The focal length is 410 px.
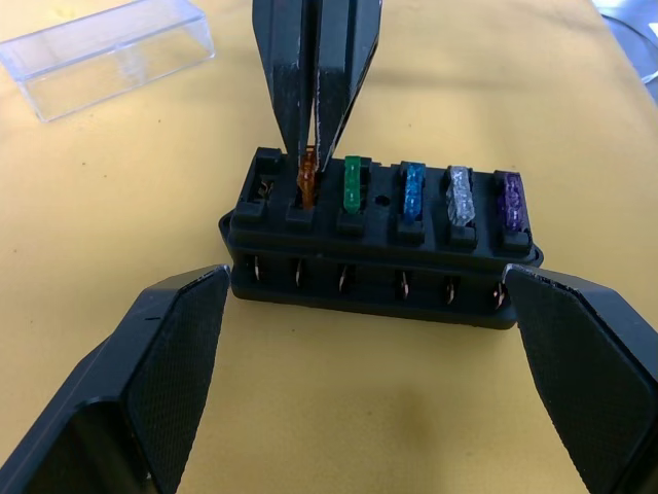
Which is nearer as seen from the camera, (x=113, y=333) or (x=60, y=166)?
(x=113, y=333)

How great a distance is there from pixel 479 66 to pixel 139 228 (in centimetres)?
18.9

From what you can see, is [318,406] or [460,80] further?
[460,80]

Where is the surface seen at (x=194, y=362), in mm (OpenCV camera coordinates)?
(-25, 22, 79)

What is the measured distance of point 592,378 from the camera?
0.224 ft

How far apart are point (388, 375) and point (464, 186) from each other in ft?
0.20

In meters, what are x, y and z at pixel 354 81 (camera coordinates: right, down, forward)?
(0.008, -0.045, 0.110)

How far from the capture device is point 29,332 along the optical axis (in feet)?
0.43

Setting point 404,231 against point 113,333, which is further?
point 404,231

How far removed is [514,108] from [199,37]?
0.554ft

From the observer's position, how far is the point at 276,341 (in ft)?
0.43

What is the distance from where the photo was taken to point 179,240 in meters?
0.15

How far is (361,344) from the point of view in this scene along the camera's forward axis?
0.13 meters

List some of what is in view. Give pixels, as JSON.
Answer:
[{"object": "clear cover", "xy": [108, 53]}]

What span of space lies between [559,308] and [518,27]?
23.0cm

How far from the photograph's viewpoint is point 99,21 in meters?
0.20

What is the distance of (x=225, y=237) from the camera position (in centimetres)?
13.8

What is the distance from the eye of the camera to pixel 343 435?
0.11 metres
